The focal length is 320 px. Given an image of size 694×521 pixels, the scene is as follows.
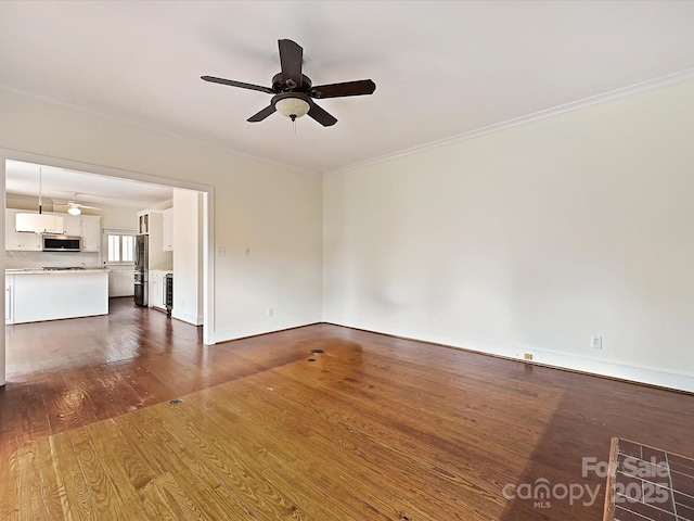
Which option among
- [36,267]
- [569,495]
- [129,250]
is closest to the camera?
[569,495]

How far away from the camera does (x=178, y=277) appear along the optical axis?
6250 mm

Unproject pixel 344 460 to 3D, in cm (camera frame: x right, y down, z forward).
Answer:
(-2, 121, 193)

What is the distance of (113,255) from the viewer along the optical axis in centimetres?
940

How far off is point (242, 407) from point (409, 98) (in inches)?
126

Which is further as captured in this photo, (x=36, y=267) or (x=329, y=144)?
(x=36, y=267)

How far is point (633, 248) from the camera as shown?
306 cm

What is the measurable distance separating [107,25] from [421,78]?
2366 millimetres

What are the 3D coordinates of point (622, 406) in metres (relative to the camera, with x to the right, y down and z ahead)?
(2.24, 1.19, 2.59)

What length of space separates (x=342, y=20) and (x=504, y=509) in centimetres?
297

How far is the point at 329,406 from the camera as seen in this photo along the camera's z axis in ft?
8.61

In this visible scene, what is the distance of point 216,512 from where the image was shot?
1.52 meters

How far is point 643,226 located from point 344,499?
3.51 m

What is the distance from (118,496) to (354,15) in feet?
10.1

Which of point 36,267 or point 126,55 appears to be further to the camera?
point 36,267

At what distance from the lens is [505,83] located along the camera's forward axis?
9.45 ft

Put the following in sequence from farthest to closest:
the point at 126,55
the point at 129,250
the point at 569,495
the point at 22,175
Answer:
the point at 129,250 → the point at 22,175 → the point at 126,55 → the point at 569,495

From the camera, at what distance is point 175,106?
3.29m

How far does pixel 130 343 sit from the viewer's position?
448 centimetres

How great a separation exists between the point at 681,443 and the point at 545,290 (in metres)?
1.71

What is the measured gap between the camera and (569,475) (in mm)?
1778

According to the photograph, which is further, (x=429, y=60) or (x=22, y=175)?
(x=22, y=175)

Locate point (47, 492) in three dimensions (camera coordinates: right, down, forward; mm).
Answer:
(-1539, 1188, 1635)
